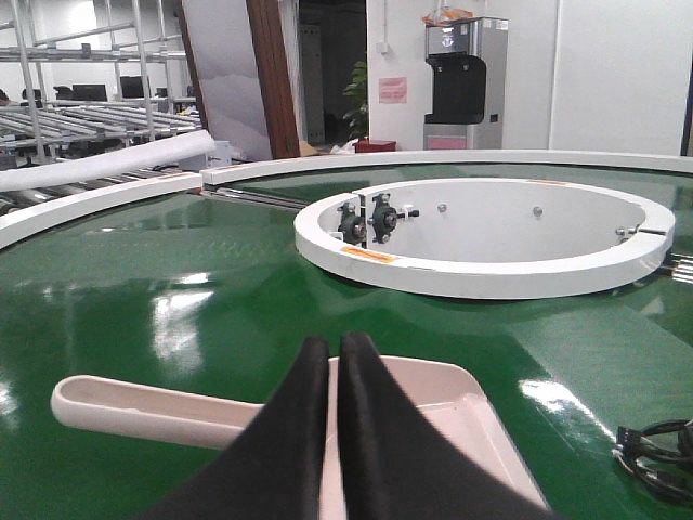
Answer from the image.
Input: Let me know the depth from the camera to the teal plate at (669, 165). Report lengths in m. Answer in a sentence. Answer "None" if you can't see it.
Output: None
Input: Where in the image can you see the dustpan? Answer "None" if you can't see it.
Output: (444, 402)
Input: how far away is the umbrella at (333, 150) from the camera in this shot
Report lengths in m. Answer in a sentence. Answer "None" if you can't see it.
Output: None
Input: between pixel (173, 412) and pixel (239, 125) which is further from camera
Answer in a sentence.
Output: Comparing how far pixel (173, 412) and pixel (239, 125) are from the camera, the farther is pixel (239, 125).
